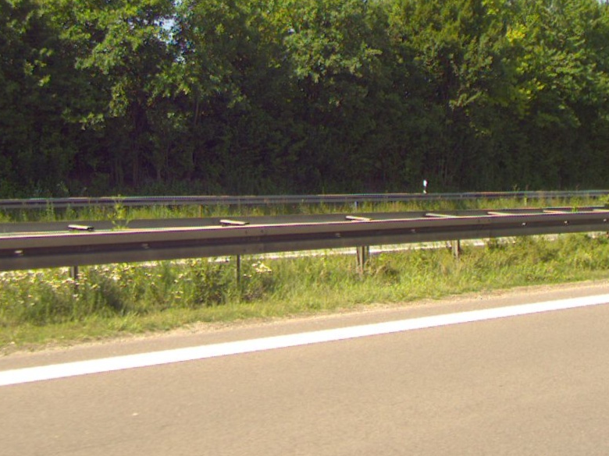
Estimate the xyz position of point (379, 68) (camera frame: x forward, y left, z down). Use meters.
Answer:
(37.26, -3.48, -7.33)

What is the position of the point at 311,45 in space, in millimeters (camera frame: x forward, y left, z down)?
(34832, -292, -7975)

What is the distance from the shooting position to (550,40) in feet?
164

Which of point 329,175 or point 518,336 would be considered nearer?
point 518,336

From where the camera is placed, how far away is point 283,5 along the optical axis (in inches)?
1443

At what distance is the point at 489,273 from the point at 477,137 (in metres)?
36.1

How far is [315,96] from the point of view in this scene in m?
36.4

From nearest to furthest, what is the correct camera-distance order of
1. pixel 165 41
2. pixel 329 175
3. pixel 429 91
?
pixel 165 41, pixel 329 175, pixel 429 91

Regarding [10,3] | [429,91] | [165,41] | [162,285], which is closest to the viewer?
[162,285]

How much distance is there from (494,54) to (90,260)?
38866 millimetres

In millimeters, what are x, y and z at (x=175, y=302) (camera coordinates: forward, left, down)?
(7861, 1331, 740)

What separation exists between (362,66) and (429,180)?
9248 mm

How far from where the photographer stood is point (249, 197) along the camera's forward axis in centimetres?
3116

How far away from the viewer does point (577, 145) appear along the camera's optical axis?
51191 mm

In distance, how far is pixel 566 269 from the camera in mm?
11227

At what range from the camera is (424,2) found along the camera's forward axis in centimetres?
4237

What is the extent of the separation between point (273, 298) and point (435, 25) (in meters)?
37.0

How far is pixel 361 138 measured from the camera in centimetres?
3950

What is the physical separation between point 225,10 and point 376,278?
24048mm

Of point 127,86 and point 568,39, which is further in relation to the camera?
point 568,39

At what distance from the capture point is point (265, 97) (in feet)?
117

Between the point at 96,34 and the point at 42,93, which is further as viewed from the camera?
the point at 96,34

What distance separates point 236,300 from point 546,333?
2.86 m
